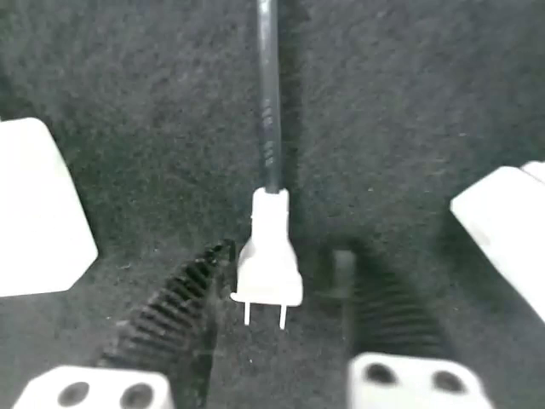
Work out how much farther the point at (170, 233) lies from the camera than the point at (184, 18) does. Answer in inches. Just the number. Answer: 1.2
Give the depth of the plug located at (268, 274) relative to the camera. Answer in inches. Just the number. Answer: 4.6
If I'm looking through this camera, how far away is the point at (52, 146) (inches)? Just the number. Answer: 4.5
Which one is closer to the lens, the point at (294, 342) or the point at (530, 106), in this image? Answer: point at (530, 106)
